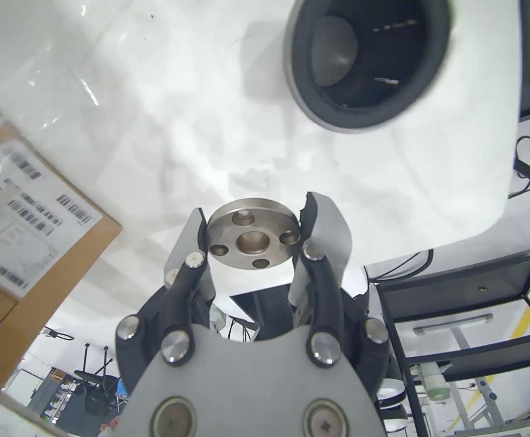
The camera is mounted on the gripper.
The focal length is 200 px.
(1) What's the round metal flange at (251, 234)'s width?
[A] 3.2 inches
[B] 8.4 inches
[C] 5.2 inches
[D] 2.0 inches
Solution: [D] 2.0 inches
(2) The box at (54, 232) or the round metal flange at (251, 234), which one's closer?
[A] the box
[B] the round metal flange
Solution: [B] the round metal flange
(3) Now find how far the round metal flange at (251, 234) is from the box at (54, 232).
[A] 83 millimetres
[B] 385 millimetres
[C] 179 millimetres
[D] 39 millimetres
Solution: [C] 179 millimetres
